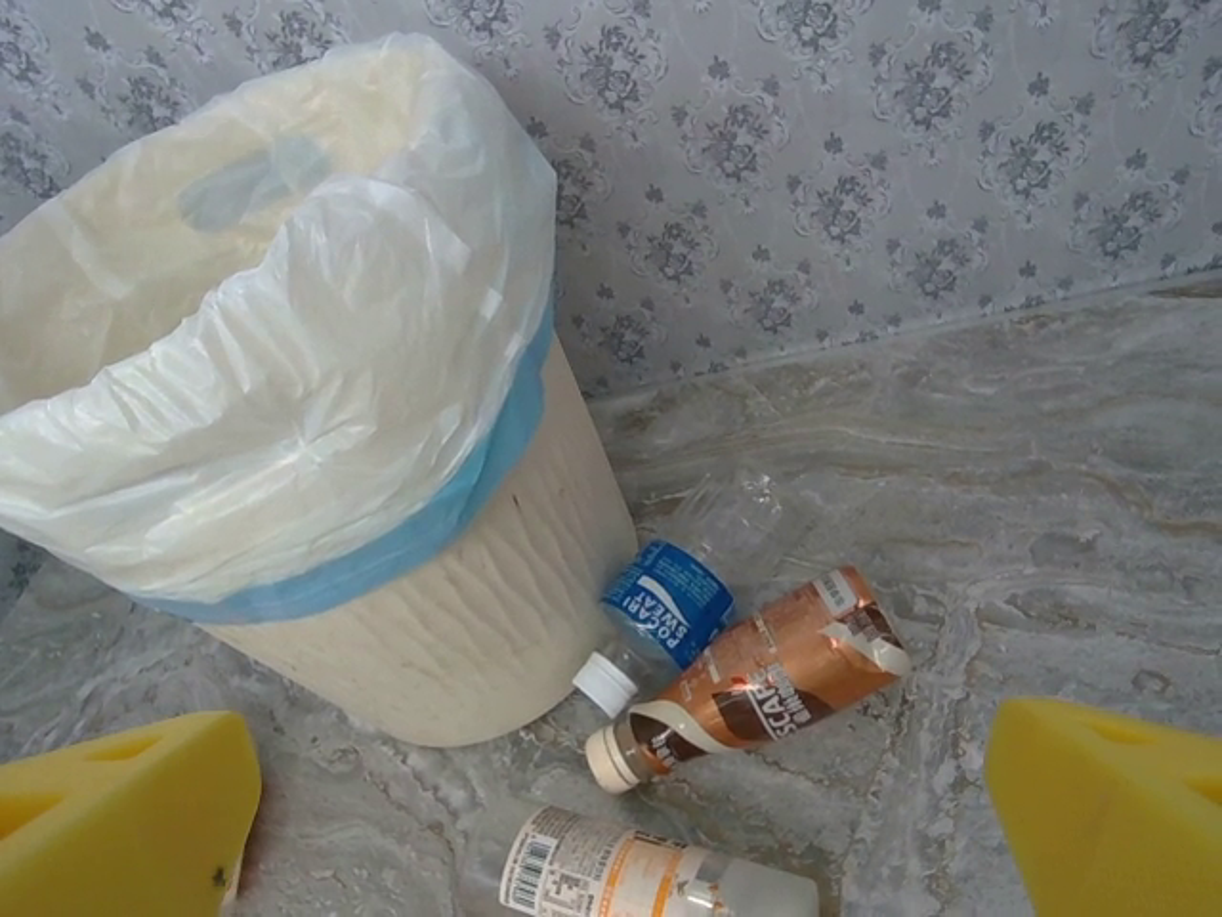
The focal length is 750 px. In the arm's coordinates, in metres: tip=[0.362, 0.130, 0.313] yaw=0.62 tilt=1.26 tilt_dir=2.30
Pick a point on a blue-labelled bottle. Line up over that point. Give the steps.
Blue-labelled bottle: at (669, 597)
Spot straight below the gripper: below the picture
Offset right in the picture ~ -0.052 m
Offset up in the picture ~ 0.184 m
Picture right, in the arm's axes = (cos(yaw), sin(yaw)) = (cos(0.62), sin(0.62)) = (0.814, 0.581)
Picture up, in the arm's axes = (-sin(yaw), cos(yaw)) = (-0.581, 0.814)
Move = offset right * picture right + offset up * picture up = -0.052 * (0.814, 0.581) + 0.184 * (-0.581, 0.814) = (-0.149, 0.120) m
Target = tip + move = (0.362, 0.130) + (-0.149, 0.120) = (0.213, 0.250) m
Length of the move = sqrt((-0.149)**2 + 0.120**2) = 0.191 m
Lined up already (within 0.02 m)? 0.191 >= 0.02, so no
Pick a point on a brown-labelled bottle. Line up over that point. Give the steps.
Brown-labelled bottle: at (764, 679)
Spot straight below the gripper: below the picture
Offset right in the picture ~ -0.012 m
Offset up in the picture ~ 0.135 m
Picture right, in the arm's axes = (cos(yaw), sin(yaw)) = (cos(0.62), sin(0.62)) = (0.814, 0.581)
Picture up, in the arm's axes = (-sin(yaw), cos(yaw)) = (-0.581, 0.814)
Move = offset right * picture right + offset up * picture up = -0.012 * (0.814, 0.581) + 0.135 * (-0.581, 0.814) = (-0.088, 0.103) m
Target = tip + move = (0.362, 0.130) + (-0.088, 0.103) = (0.274, 0.233) m
Length of the move = sqrt((-0.088)**2 + 0.103**2) = 0.135 m
Lined up already (within 0.02 m)? 0.135 >= 0.02, so no
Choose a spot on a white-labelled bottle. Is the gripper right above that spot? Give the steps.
White-labelled bottle: at (640, 879)
Spot straight below the gripper: below the picture
Offset right in the picture ~ -0.075 m
Offset up in the picture ~ 0.056 m
Picture right, in the arm's axes = (cos(yaw), sin(yaw)) = (cos(0.62), sin(0.62)) = (0.814, 0.581)
Picture up, in the arm's axes = (-sin(yaw), cos(yaw)) = (-0.581, 0.814)
Move = offset right * picture right + offset up * picture up = -0.075 * (0.814, 0.581) + 0.056 * (-0.581, 0.814) = (-0.094, 0.002) m
Target = tip + move = (0.362, 0.130) + (-0.094, 0.002) = (0.268, 0.132) m
Length of the move = sqrt((-0.094)**2 + 0.002**2) = 0.094 m
Lined up (within 0.02 m)? 0.094 >= 0.02, so no
